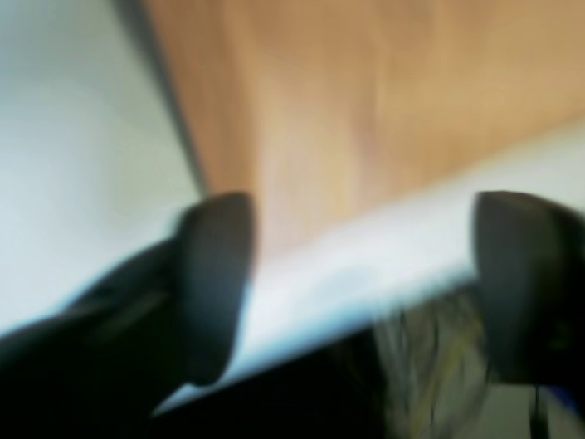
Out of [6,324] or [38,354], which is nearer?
[38,354]

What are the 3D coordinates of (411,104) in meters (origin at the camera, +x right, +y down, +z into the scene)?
(0.039, -0.037, 0.144)

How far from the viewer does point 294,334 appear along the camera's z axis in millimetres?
143

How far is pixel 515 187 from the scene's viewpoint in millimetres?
151

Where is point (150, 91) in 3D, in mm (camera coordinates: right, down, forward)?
(-37, -34, 134)

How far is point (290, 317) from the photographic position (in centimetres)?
14.2

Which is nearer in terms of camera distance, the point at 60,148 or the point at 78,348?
the point at 78,348

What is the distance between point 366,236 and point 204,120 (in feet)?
0.19

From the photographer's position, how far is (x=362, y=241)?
0.473 feet

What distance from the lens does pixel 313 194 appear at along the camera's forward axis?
0.14 meters

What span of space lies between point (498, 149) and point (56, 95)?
0.13 m

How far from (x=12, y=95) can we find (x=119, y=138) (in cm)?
2.5

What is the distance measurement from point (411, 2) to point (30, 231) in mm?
128

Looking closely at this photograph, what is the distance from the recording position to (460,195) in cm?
14.9

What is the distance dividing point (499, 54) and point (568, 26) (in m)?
0.03

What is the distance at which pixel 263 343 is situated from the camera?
0.14m

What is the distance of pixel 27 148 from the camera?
0.13 meters

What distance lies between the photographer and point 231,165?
138mm

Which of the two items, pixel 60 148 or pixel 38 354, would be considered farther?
pixel 60 148

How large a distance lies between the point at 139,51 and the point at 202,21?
0.02 m

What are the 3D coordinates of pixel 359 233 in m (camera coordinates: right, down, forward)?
(0.022, 0.005, 0.144)
